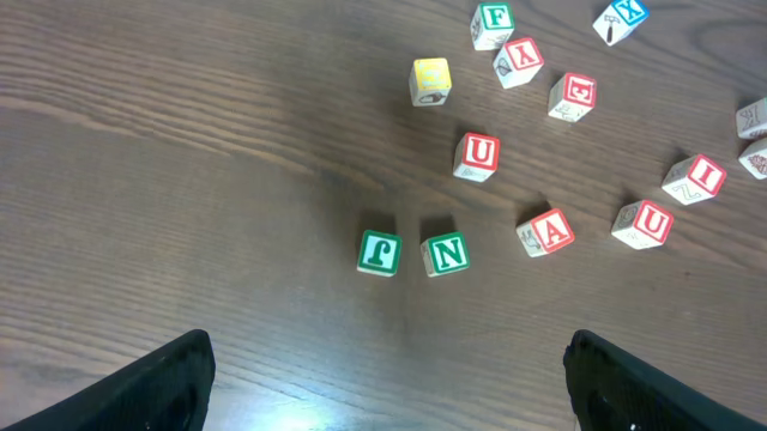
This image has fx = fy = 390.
[request] Splitting the image with a vertical line between the block at (x=696, y=177) and the yellow-topped cube at (x=429, y=79), is the yellow-topped cube at (x=429, y=79) in the left or right part?
[reply] left
[request] If you trim the photo inward from its left edge, which gets cut off first, the yellow-topped cube at (x=429, y=79) or the block at (x=696, y=177)?
[reply] the yellow-topped cube
[request] Reading the image line by line, starting at the top like a page of text, which of the yellow-topped cube at (x=429, y=79) or the block at (x=696, y=177) comes earlier?
[reply] the yellow-topped cube
